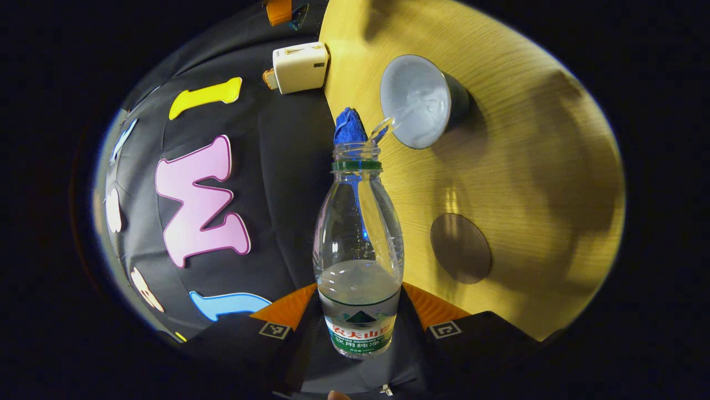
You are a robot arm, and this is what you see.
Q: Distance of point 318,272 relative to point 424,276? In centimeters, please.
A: Best guess: 21.1 cm.
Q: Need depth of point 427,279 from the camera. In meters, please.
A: Around 0.236 m.
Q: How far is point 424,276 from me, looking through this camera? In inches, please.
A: Roughly 9.6 in from the viewpoint.
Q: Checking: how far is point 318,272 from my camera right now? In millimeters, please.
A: Looks like 95 mm.
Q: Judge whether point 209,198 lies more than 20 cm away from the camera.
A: Yes.
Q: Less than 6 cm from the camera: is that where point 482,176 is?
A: No.
